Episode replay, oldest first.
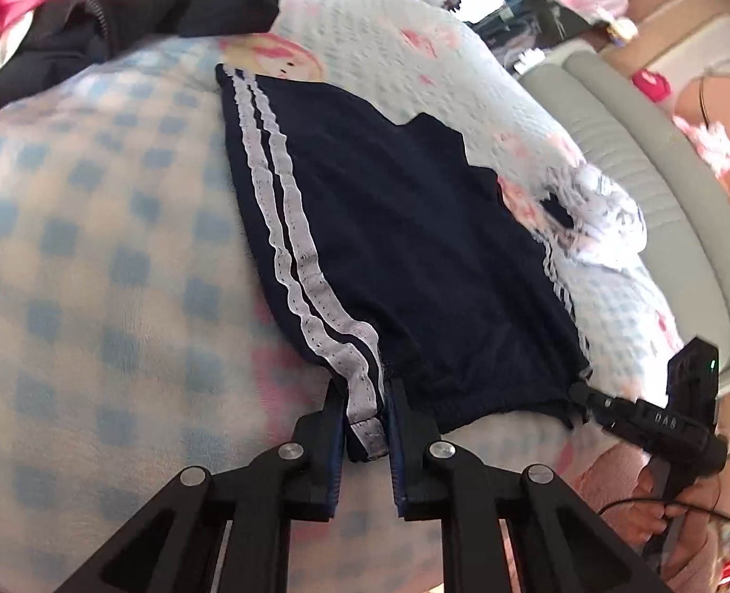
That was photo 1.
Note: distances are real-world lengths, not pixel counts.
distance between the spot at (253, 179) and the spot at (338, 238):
1.8 in
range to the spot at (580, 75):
37.3 in
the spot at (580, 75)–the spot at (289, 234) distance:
64.1 in
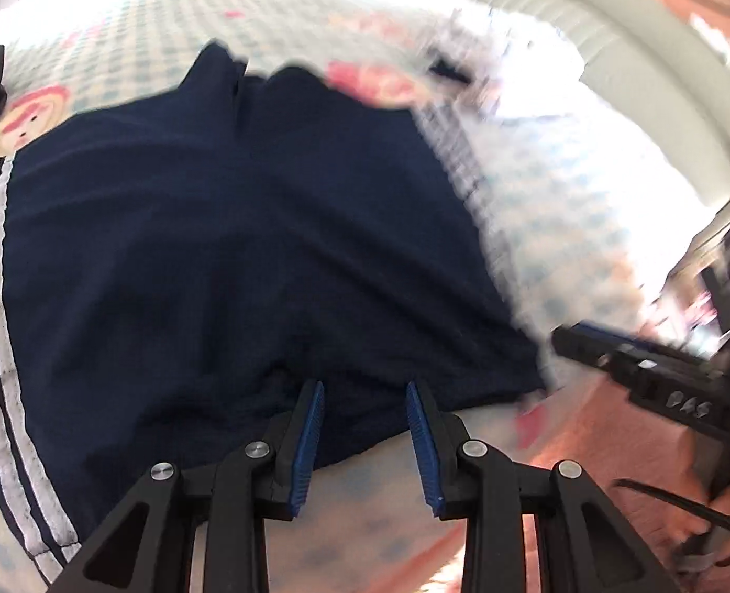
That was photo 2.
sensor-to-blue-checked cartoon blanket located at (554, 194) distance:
10.9 in
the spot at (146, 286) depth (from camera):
4.2 in
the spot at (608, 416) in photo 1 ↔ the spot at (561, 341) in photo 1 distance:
3.2 in
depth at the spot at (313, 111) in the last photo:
7.5 in
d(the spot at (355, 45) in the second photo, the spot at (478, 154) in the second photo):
10.2 in
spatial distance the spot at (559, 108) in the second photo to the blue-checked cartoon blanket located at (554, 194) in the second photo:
10.0 in
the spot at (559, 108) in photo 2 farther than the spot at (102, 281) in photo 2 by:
11.2 in
